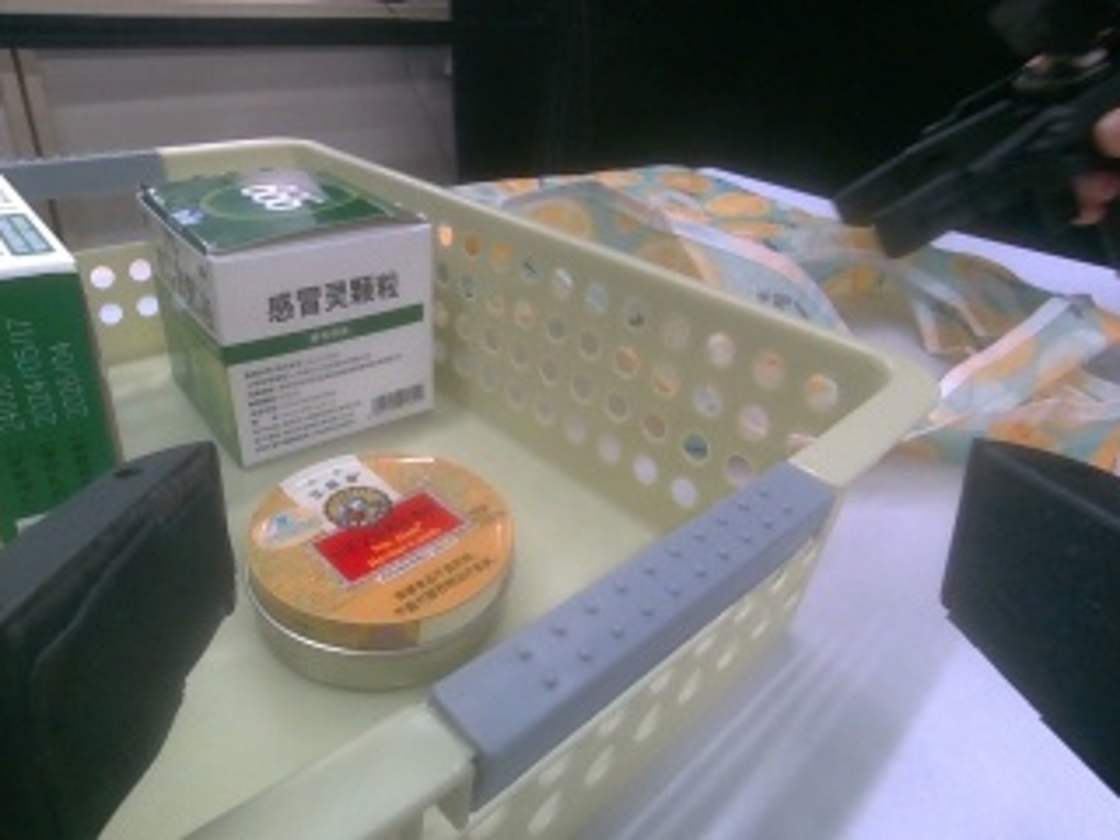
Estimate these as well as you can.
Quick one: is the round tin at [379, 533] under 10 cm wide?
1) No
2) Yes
2
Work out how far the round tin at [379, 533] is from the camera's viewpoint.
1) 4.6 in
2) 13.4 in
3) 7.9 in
3
